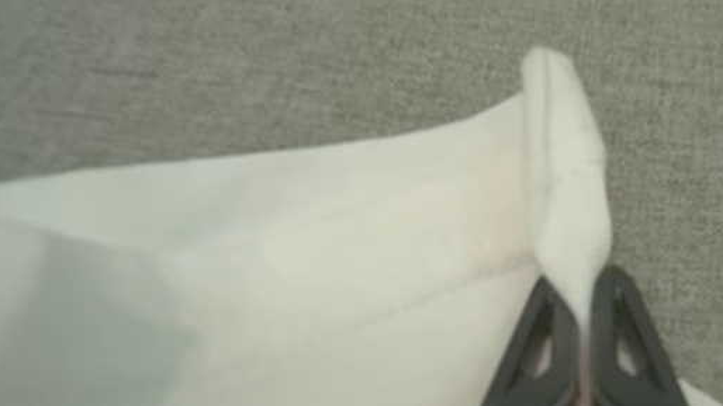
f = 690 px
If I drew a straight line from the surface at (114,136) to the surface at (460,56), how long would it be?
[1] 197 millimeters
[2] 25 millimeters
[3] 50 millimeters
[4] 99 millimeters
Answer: 3
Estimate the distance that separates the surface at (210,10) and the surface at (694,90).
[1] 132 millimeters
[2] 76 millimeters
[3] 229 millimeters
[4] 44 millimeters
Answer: 2
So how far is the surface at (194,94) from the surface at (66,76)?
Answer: 20 millimeters
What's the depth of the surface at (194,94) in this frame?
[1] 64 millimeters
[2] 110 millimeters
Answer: 2
